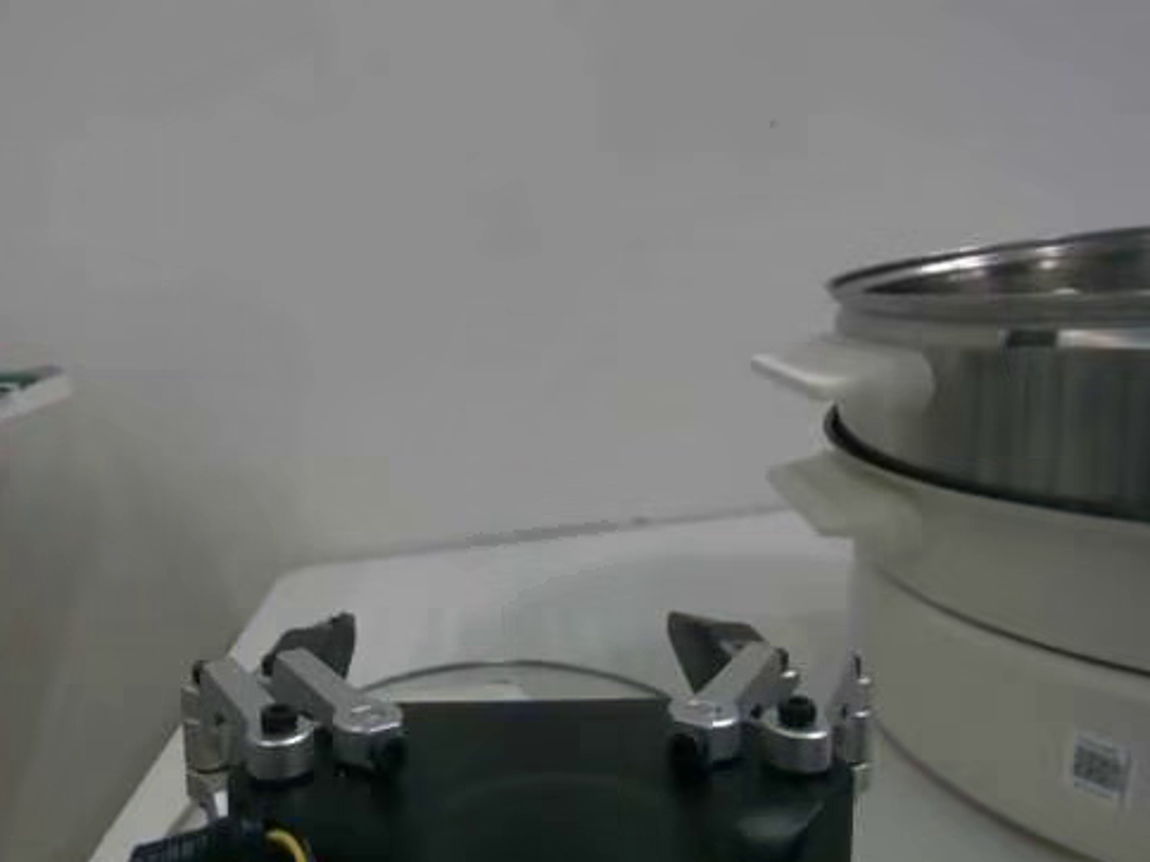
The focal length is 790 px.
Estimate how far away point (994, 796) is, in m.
0.303
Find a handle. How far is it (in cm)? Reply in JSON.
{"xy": [832, 369], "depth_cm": 31.5}
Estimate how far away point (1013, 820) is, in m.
0.299
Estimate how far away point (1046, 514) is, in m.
0.258
